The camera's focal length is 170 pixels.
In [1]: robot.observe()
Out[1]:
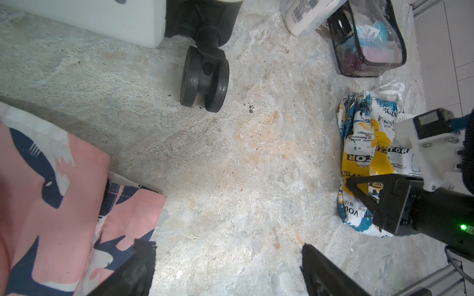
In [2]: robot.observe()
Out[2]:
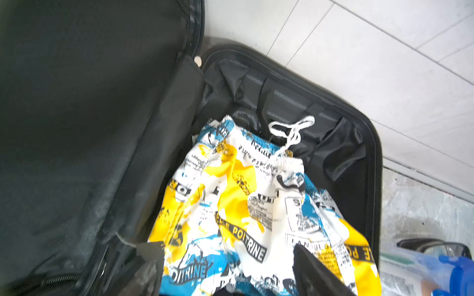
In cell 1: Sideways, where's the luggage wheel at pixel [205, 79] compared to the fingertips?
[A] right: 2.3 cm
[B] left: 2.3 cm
[B]
